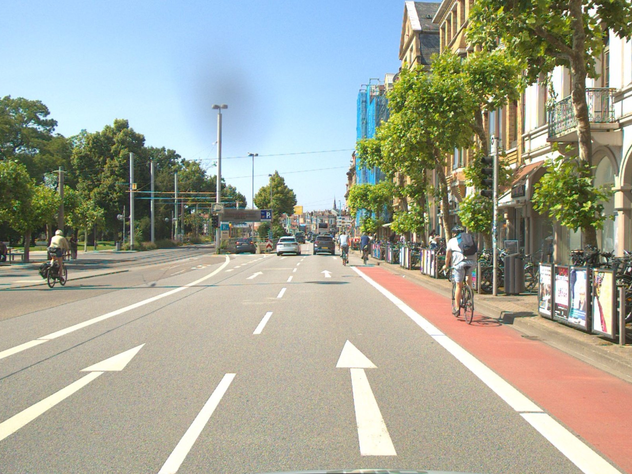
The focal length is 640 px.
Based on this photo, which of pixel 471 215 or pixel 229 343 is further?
pixel 471 215

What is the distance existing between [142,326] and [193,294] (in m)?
6.41

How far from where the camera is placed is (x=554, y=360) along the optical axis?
8.06 metres

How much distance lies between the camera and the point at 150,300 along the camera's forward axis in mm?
16209

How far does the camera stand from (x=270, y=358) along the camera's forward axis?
318 inches

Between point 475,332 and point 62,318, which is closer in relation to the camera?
point 475,332

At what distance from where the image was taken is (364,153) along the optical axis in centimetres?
3830

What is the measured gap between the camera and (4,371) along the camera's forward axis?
7693 mm

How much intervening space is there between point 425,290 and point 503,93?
247 inches

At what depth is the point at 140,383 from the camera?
22.6ft

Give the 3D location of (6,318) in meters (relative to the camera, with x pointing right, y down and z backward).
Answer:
(-6.23, 1.56, -13.12)

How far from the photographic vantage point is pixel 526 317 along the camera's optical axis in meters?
11.7

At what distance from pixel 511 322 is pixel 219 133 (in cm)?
4856

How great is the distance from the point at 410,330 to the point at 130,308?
6977 millimetres

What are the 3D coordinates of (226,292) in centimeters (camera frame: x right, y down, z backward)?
(-252, 150, -1819)

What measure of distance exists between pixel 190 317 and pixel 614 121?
518 inches

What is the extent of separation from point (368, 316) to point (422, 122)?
889cm

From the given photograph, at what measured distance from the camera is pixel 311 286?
19902mm

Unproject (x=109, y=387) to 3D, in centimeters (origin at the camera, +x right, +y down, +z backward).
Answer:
(-215, 149, -676)

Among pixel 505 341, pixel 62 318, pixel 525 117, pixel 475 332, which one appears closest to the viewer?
pixel 505 341

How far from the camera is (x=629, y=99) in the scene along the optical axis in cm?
1745

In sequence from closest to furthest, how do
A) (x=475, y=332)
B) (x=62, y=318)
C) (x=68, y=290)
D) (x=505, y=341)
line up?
(x=505, y=341) → (x=475, y=332) → (x=62, y=318) → (x=68, y=290)

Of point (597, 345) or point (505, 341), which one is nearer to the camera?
point (597, 345)
